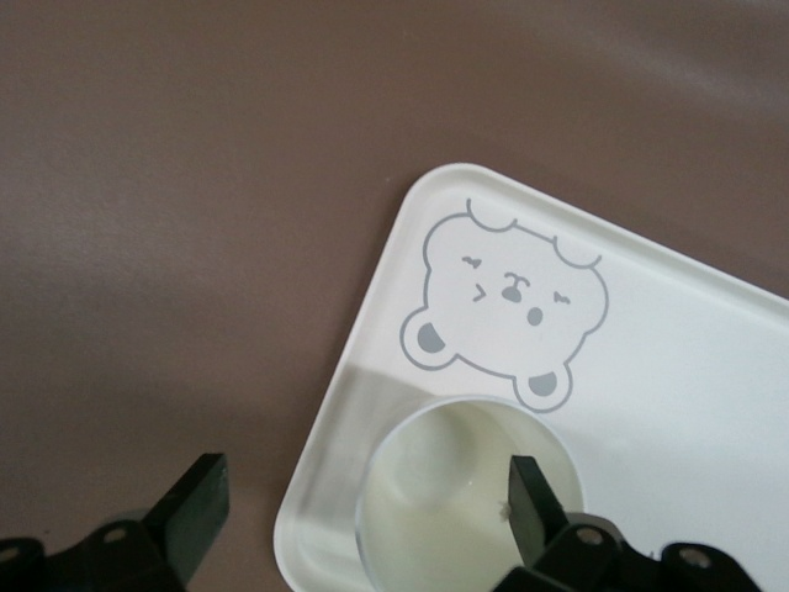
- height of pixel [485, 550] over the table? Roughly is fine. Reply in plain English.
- Relative to the table, the height of pixel [485, 550] is 3 centimetres.
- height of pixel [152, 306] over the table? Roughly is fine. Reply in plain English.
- Measured up from the table, pixel [152, 306] is at 0 centimetres.
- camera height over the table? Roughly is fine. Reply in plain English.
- The lens's height over the table is 24 centimetres.
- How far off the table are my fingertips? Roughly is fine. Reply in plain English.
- To bring its tips level with the table, the hand must descend 7 centimetres.
